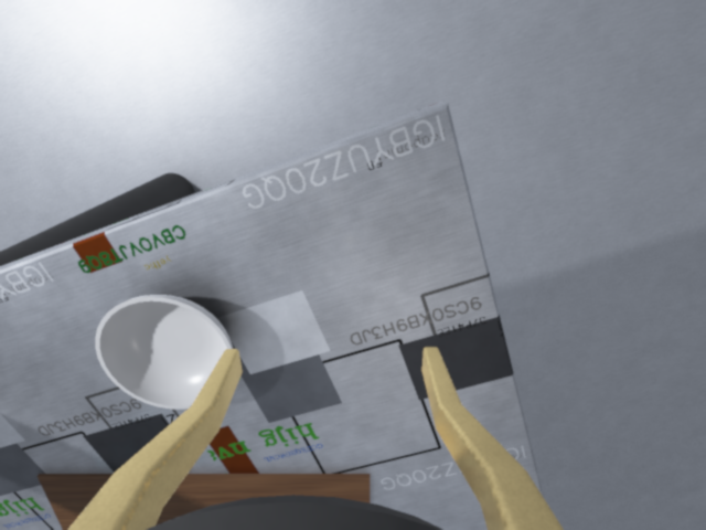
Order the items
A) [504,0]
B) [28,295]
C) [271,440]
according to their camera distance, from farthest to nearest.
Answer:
[504,0], [271,440], [28,295]

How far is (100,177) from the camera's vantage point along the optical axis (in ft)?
2.840

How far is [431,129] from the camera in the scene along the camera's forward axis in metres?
0.242

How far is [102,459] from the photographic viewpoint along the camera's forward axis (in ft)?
1.184

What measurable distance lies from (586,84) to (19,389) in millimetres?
970

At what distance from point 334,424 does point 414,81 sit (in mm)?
676

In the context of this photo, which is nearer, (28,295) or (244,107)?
(28,295)

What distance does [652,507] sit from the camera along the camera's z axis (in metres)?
1.288

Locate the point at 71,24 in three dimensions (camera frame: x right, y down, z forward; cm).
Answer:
(-52.5, -44.7, 74.9)

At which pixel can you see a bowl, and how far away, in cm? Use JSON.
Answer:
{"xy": [160, 349], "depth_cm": 30.6}

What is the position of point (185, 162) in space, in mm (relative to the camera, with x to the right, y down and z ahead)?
(-354, -216, 851)

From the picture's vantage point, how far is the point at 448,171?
0.253 meters

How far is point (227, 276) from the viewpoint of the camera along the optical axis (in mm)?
284

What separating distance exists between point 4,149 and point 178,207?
870 millimetres

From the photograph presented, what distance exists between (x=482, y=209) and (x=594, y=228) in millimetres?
259

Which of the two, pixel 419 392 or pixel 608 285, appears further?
pixel 608 285

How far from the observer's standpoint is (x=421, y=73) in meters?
0.777

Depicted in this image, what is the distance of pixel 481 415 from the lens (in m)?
0.335
